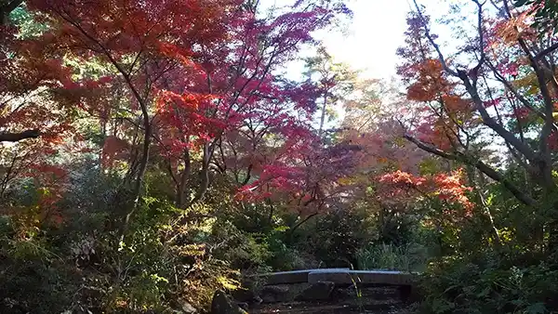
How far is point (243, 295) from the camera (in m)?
6.285
